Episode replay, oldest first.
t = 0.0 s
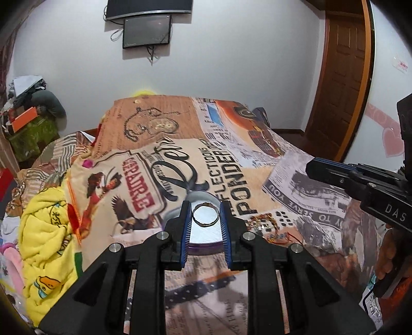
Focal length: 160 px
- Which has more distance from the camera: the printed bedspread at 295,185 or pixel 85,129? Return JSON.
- {"result": "pixel 85,129"}
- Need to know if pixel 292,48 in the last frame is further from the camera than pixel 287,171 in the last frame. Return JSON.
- {"result": true}
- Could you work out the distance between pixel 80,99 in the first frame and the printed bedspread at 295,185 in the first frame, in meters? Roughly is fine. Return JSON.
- {"result_m": 1.72}
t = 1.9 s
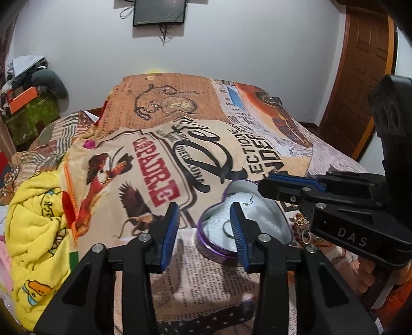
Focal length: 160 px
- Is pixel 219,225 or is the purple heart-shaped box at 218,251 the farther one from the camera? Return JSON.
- {"result": "pixel 219,225"}
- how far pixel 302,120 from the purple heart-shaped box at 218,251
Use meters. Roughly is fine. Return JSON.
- {"result_m": 2.25}
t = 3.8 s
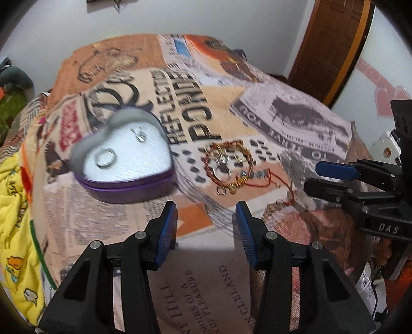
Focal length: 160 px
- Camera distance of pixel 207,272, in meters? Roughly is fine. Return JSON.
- {"result_m": 0.10}
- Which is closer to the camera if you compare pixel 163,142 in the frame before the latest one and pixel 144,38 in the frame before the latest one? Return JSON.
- {"result": "pixel 163,142 in the frame before the latest one"}
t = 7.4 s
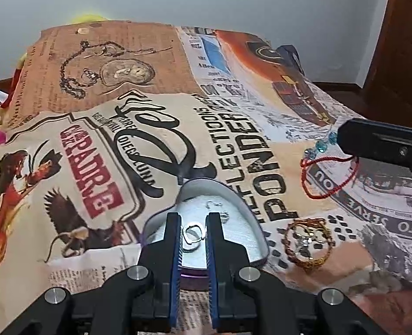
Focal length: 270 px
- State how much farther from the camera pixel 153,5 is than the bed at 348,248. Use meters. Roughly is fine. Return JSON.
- {"result_m": 0.97}
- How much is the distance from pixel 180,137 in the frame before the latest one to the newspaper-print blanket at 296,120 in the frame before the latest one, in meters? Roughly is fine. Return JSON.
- {"result_m": 0.22}
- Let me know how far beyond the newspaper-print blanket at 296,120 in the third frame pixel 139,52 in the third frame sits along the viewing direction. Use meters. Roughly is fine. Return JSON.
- {"result_m": 0.19}
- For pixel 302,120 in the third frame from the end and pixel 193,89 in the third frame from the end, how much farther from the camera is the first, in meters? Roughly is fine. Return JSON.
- {"result_m": 1.22}
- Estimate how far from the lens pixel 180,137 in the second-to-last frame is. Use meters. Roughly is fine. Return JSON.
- {"result_m": 0.18}
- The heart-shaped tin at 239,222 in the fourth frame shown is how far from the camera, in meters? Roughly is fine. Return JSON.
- {"result_m": 0.23}
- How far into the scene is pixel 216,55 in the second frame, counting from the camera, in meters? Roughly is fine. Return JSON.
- {"result_m": 1.15}
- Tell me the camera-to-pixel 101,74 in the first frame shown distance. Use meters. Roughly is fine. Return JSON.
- {"result_m": 0.99}
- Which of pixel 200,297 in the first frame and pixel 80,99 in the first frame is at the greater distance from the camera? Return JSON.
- {"result": "pixel 80,99 in the first frame"}
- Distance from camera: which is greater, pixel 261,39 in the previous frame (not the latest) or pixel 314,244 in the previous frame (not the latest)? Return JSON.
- {"result": "pixel 261,39 in the previous frame (not the latest)"}
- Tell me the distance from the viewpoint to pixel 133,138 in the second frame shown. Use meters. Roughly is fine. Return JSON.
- {"result_m": 0.38}
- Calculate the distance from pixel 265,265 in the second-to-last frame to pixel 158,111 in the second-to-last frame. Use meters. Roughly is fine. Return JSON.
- {"result_m": 0.21}
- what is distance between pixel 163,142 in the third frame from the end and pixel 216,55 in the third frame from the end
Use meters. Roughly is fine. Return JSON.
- {"result_m": 1.28}
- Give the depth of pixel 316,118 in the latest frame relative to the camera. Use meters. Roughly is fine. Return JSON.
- {"result_m": 0.52}
